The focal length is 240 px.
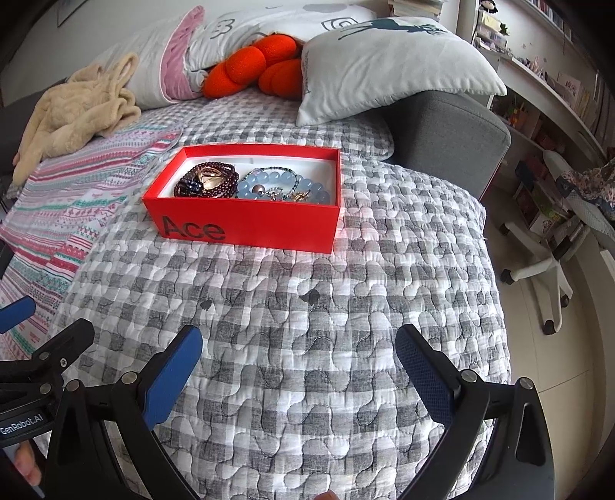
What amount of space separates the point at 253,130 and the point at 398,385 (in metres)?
0.45

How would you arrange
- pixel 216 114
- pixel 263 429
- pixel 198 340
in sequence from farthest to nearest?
pixel 216 114 → pixel 263 429 → pixel 198 340

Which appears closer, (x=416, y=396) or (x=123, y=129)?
(x=416, y=396)

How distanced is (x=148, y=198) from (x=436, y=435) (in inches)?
12.30

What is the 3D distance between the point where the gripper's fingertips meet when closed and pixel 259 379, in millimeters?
59

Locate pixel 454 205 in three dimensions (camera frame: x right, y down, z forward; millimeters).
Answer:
(211, -74, 269)

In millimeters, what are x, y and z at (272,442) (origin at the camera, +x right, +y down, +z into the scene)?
(-18, 120, 120)

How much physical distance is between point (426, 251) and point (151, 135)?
0.68 metres

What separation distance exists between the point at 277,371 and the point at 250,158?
0.677 feet

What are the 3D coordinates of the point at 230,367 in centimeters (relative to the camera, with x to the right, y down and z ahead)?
(-5.1, 7.7, 15.2)

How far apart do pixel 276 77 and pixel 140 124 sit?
1.458ft

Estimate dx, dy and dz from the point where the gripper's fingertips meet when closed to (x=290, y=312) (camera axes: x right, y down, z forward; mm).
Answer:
(-9, 4, 52)

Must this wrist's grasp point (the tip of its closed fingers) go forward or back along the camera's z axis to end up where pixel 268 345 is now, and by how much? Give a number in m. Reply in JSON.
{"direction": "forward", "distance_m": 0.035}

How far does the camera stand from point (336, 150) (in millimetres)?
220

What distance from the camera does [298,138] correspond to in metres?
0.39

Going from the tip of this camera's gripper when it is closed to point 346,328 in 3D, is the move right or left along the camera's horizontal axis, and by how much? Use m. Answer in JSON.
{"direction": "right", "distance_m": 0.034}

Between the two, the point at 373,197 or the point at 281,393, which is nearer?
the point at 281,393

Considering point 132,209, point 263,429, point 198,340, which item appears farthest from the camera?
point 132,209

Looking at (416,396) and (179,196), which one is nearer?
(416,396)

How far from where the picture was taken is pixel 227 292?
189 millimetres

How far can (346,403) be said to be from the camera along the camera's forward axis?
13.7cm

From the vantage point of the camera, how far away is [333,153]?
224mm

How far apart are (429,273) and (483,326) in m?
0.08

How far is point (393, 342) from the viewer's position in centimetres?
16.6

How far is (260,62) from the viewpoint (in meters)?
0.50

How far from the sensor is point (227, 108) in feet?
1.65

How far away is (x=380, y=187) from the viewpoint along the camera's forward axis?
11.03 inches
